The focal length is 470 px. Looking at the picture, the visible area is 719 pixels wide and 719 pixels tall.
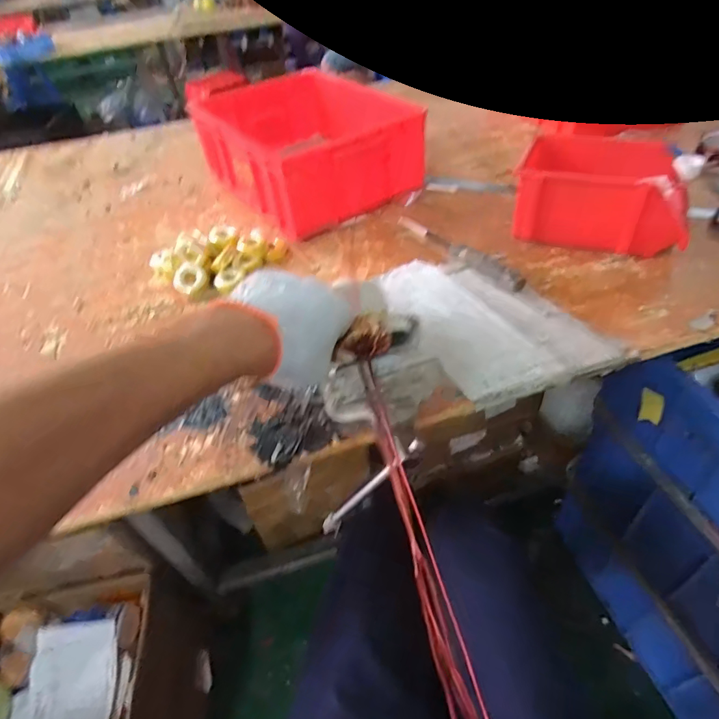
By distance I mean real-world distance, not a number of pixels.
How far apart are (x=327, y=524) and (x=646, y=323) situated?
1.560 feet

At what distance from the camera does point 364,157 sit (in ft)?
2.61

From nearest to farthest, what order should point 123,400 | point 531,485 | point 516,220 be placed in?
point 123,400 < point 516,220 < point 531,485

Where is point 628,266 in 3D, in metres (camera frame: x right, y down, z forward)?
(0.396, -0.137, 0.690)

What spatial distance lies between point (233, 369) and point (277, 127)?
0.90 meters

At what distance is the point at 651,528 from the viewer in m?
0.82

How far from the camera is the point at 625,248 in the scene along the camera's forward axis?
693 mm

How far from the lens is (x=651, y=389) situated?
72.5 cm

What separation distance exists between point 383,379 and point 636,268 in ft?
1.60

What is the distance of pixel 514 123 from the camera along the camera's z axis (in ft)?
3.78

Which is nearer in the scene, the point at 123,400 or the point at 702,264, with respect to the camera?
the point at 123,400

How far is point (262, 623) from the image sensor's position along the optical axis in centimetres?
111.0

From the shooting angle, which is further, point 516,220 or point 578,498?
point 578,498

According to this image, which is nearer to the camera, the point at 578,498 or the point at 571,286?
the point at 571,286

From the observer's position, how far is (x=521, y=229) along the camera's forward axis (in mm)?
757

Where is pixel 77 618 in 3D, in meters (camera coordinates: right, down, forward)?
(-0.519, 0.477, 0.864)

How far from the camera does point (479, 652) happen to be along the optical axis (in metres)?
0.48

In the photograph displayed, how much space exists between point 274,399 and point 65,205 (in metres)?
0.83

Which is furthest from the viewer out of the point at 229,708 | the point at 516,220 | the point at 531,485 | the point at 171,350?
the point at 531,485

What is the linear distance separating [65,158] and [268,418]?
112.1 cm

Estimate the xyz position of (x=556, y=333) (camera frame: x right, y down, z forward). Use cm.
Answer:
(25.4, -3.3, 60.6)

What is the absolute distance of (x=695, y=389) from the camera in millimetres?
646

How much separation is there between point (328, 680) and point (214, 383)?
1.234 ft
